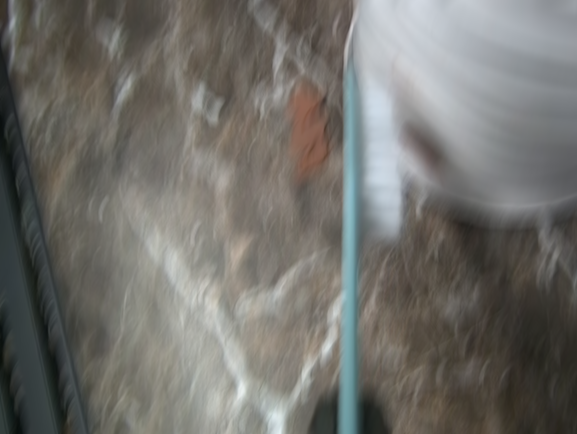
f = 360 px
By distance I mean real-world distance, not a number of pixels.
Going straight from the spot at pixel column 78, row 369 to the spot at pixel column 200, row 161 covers 0.155 metres.
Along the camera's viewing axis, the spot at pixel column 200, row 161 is 0.282 metres out.
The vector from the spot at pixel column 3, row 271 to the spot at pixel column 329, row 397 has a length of 0.294 metres.
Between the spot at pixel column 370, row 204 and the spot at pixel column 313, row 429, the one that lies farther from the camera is the spot at pixel column 370, row 204.
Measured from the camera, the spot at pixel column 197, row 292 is 0.264 metres away.
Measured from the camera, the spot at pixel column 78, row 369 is 0.269 metres away.
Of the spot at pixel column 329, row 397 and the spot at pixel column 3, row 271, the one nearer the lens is the spot at pixel column 329, row 397.
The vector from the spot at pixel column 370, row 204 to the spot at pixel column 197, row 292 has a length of 0.188 metres.
